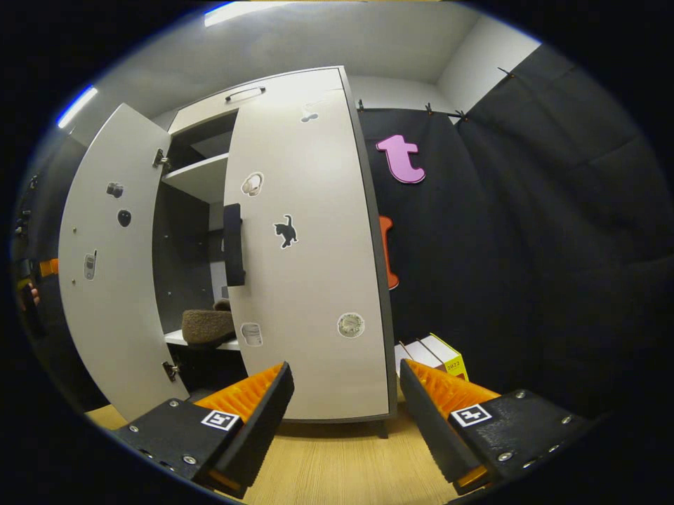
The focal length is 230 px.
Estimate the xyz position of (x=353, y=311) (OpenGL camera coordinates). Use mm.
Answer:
(27, -110, -359)

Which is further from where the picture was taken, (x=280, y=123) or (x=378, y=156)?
(x=378, y=156)

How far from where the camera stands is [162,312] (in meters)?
0.428

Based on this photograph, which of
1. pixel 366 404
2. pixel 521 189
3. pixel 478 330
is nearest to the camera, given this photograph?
pixel 366 404

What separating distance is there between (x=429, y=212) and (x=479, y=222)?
24.7 cm

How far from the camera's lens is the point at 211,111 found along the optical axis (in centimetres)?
43.8

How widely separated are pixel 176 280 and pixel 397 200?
2.801ft

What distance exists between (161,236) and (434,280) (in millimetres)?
939

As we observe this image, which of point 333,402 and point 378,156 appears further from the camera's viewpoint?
point 378,156

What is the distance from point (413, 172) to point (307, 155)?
63.9cm

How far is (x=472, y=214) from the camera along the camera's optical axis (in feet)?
2.741

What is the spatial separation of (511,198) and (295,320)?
0.942m

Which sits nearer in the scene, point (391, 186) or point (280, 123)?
point (280, 123)

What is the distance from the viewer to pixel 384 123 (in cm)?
91.8

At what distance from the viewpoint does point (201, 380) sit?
470mm

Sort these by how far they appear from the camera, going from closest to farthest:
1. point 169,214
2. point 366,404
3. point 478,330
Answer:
point 366,404 < point 169,214 < point 478,330

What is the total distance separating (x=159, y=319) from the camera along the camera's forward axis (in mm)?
401

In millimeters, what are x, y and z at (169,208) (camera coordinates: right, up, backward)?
(-477, 145, -495)

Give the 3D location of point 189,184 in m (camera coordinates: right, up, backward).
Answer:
(-0.437, 0.232, -0.532)

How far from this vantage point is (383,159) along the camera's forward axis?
88.2 cm

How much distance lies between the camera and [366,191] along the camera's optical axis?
1.240ft

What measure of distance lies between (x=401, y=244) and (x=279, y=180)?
59.4 centimetres

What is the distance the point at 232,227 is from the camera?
340 millimetres
